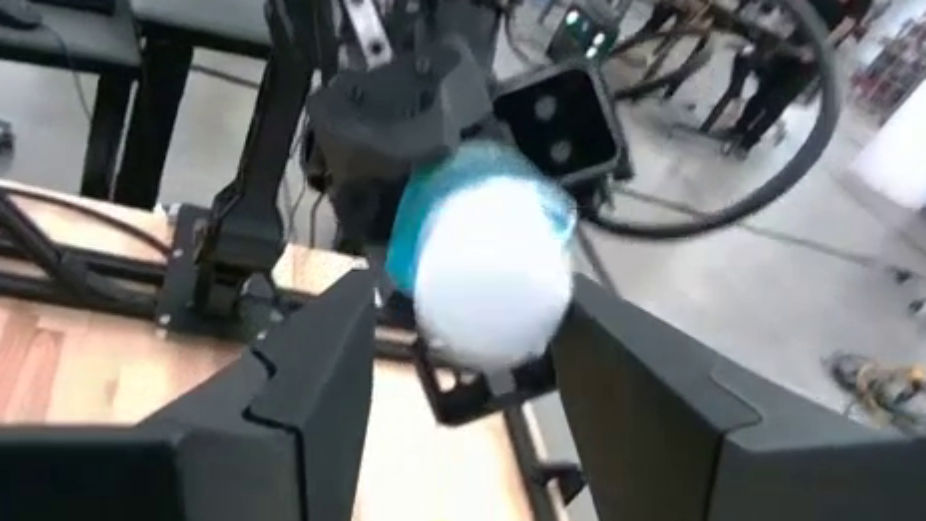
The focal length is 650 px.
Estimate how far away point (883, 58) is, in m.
5.708
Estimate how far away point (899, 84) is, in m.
5.686
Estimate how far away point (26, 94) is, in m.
2.386
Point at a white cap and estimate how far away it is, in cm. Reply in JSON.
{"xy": [495, 266], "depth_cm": 9.3}
